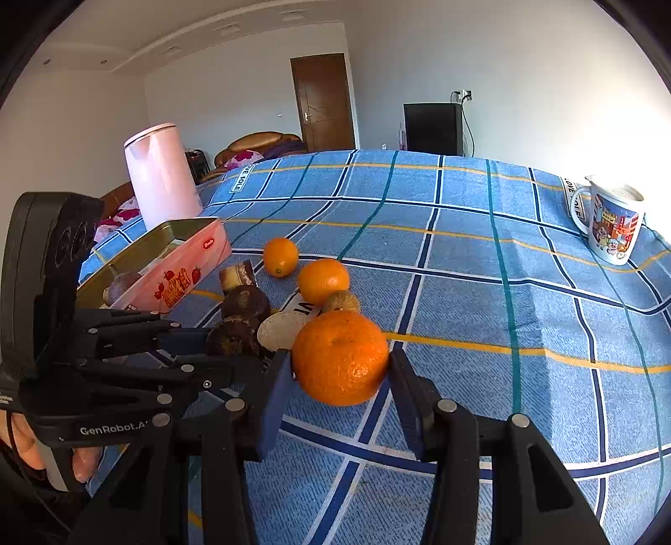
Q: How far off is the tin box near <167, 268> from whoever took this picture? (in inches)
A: 8.3
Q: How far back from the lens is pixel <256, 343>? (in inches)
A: 5.6
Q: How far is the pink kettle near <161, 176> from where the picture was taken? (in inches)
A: 14.4
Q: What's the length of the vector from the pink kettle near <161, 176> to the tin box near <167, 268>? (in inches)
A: 11.7
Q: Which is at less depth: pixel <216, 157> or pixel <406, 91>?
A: pixel <406, 91>
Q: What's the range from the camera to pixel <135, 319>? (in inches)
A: 5.3
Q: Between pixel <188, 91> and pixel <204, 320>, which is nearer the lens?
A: pixel <204, 320>
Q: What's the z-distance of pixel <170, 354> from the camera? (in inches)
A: 6.7
